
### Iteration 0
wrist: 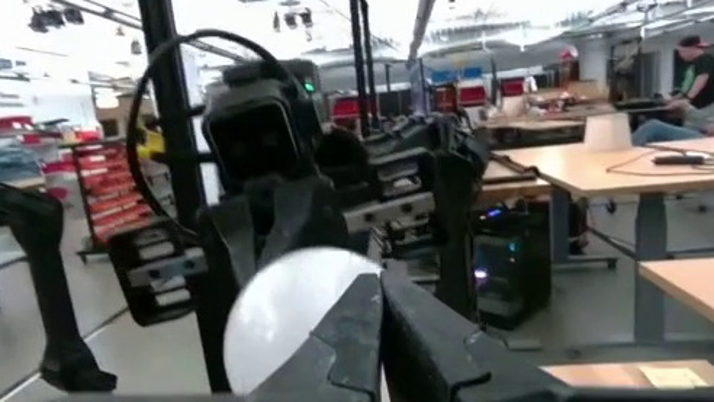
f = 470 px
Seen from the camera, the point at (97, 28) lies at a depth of 448 cm.
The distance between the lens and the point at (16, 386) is 216 cm.
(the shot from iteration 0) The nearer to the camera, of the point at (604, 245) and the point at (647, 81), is the point at (604, 245).
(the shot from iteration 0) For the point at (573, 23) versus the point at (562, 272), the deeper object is the point at (573, 23).

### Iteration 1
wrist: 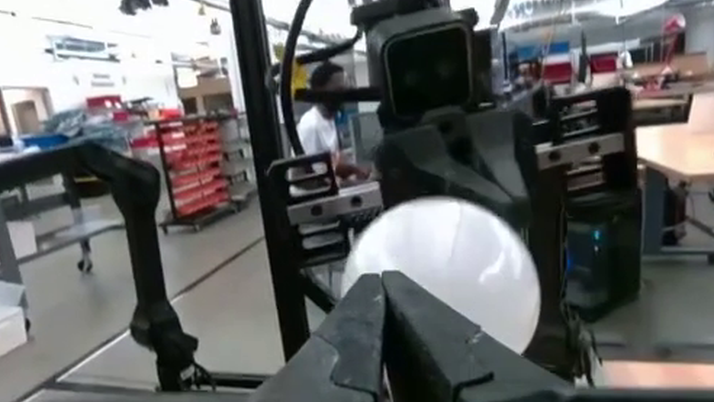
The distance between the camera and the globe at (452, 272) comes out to 12 cm.

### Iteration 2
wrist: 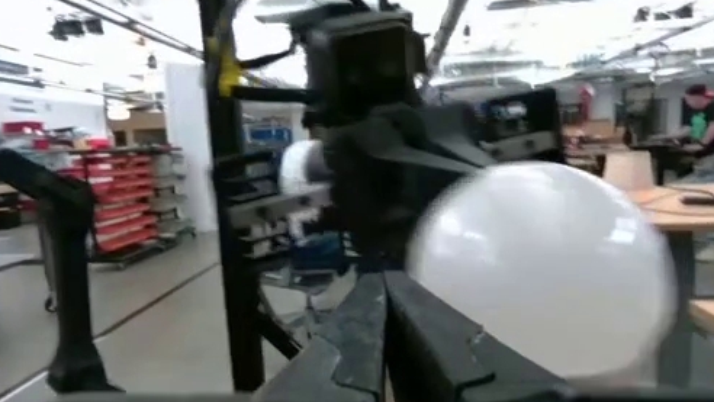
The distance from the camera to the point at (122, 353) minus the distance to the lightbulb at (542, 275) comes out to 236 cm.
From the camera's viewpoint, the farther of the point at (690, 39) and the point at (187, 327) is the point at (690, 39).
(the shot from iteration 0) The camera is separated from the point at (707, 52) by 416 cm.

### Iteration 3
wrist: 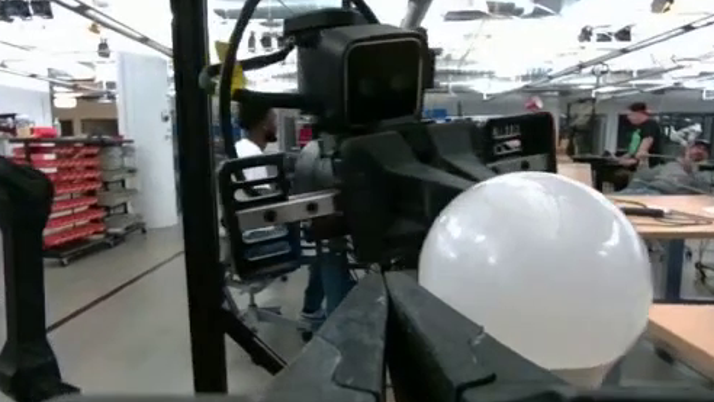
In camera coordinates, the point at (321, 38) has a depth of 25 cm.

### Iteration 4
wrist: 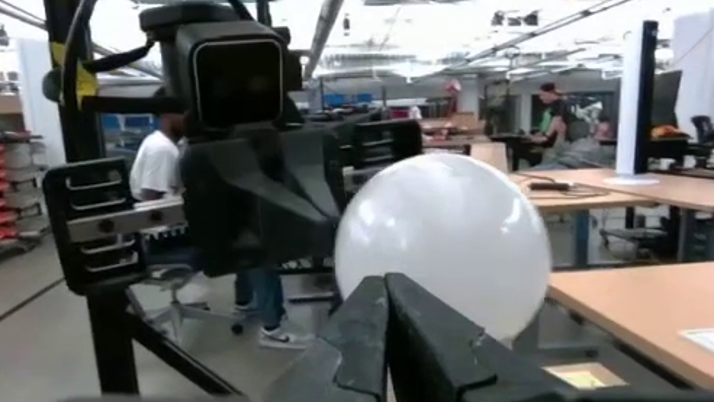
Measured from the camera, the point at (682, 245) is 319 cm away.
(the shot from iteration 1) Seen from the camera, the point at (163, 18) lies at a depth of 495 cm.
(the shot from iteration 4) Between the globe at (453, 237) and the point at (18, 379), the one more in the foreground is the globe at (453, 237).
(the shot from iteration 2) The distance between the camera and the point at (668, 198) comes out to 212 cm.
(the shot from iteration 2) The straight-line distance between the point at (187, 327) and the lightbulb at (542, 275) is 300 cm.
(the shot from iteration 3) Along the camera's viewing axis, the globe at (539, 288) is 11 cm out.
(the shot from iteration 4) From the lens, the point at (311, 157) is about 20 cm away.
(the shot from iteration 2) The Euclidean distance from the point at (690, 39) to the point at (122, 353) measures 535 cm.
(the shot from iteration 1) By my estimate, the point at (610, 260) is 230 cm from the camera.
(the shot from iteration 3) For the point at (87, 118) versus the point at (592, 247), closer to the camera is the point at (592, 247).
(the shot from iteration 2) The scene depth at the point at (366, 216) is 21 cm.
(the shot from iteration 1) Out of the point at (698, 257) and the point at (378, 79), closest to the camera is the point at (378, 79).
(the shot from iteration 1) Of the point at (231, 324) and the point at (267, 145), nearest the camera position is the point at (267, 145).
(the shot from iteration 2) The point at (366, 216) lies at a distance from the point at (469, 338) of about 14 cm.
